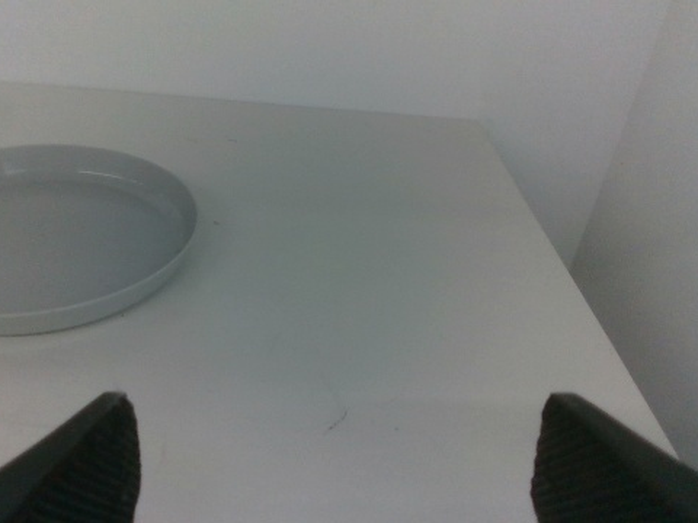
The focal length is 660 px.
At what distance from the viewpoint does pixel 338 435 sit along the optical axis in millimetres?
300

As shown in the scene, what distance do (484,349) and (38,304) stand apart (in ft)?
0.792

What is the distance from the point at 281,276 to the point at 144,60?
307mm

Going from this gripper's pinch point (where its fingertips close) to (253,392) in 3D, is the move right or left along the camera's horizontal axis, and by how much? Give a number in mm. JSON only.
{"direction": "left", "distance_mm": 45}

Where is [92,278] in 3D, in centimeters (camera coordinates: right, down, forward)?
(-14.5, 0.9, 36.5)

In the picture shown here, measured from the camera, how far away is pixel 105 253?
0.385m

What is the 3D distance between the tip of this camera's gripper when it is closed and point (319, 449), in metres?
0.181

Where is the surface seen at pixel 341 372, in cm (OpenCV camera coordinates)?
(-0.4, 5.6, 33.3)

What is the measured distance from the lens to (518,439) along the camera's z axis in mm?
313

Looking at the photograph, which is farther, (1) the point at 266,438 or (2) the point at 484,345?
(2) the point at 484,345

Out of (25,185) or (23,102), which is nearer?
(25,185)

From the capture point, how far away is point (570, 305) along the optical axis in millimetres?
408

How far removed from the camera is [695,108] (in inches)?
21.83

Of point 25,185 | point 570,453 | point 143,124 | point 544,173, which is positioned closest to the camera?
point 570,453

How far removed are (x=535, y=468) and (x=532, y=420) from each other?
0.705ft

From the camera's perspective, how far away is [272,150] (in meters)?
0.537

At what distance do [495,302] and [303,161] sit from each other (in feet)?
0.675

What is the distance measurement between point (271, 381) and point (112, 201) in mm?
192

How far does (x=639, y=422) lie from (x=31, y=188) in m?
0.390

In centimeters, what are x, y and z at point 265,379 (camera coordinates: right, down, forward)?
(-4.1, 5.8, 32.2)

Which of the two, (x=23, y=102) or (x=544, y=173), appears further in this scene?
(x=544, y=173)

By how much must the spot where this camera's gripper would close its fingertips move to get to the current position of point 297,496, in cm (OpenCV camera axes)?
(-2.0, 6.5, 15.1)

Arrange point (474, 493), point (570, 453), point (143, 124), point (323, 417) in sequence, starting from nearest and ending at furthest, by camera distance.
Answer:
point (570, 453), point (474, 493), point (323, 417), point (143, 124)

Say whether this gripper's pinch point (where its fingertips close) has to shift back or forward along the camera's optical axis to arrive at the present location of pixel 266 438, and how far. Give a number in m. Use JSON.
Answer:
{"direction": "forward", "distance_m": 0.174}

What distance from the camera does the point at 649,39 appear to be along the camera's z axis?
2.010 ft

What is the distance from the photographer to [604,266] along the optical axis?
67.9 cm

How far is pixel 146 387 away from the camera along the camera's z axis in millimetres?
308
